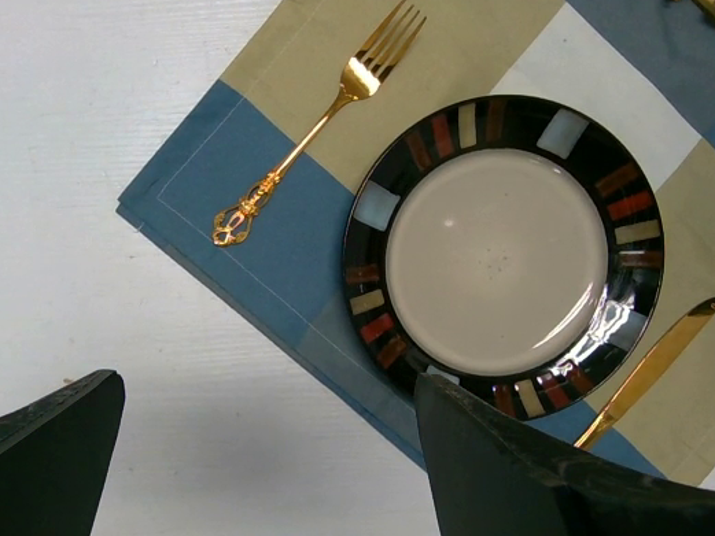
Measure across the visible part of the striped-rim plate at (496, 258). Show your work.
Real size ≈ 22.2 cm
Opposite edges: (348, 223), (661, 283)
Size in pixels = sqrt((661 - 348)^2 + (283 - 223)^2) = 319 px
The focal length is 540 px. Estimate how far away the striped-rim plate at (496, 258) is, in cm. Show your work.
Distance from the camera = focal length * real size / size in pixels = 540 * 22.2 / 319 = 37.6 cm
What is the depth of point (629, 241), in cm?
37.2
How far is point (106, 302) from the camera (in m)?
0.384
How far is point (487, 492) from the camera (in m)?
0.095
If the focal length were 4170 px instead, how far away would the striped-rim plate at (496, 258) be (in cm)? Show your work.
Distance from the camera = focal length * real size / size in pixels = 4170 * 22.2 / 319 = 290.2 cm
